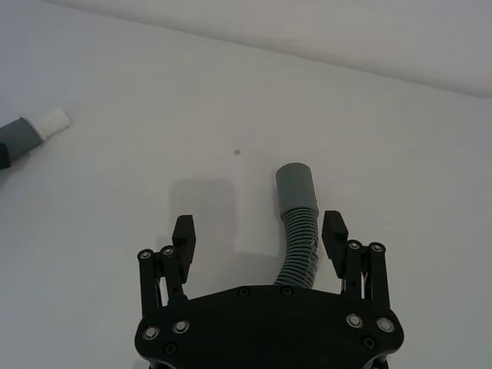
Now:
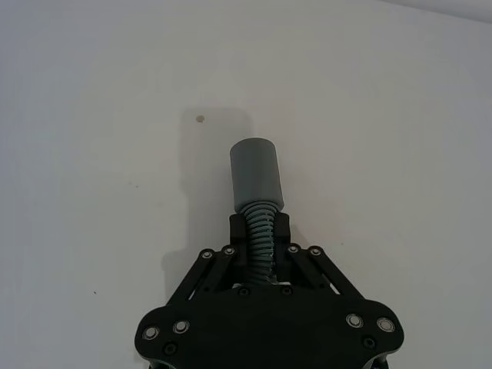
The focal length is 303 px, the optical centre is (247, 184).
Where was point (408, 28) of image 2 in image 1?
[397, 97]
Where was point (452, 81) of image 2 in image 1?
[433, 135]
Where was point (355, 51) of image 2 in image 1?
[359, 111]
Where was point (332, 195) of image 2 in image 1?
[349, 214]
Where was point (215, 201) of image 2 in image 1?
[259, 216]
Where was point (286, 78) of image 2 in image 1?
[309, 129]
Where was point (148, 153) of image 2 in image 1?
[206, 179]
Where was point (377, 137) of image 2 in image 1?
[380, 173]
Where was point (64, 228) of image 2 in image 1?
[140, 233]
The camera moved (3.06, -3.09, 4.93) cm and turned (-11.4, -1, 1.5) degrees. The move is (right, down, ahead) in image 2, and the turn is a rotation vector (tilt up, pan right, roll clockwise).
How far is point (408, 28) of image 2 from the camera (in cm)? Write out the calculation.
Same point in image 1: (397, 97)
Lens distortion: small
With the camera's turn undone = (397, 97) rotated by (11.4, 1, -1.5) degrees = (413, 21)
Shift in y = 21 − 28 = -7 px, too small to triangulate
Depth by eye ≈ 21.4 cm
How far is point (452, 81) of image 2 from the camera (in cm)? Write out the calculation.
Same point in image 1: (433, 135)
Lens distortion: small
With the camera's turn undone = (433, 135) rotated by (11.4, 1, -1.5) degrees = (449, 64)
Shift in y = 64 − 81 = -17 px
Pixels from centre = 64 − 184 = -120 px
Depth = (focal length × move down − pixels from centre × move ahead) / shift = (303 × (-3.09) − (-120) × 4.93) / (-17) = (-936.27 − (-591.6)) / (-17) = -344.67 / (-17) = 20.3 cm
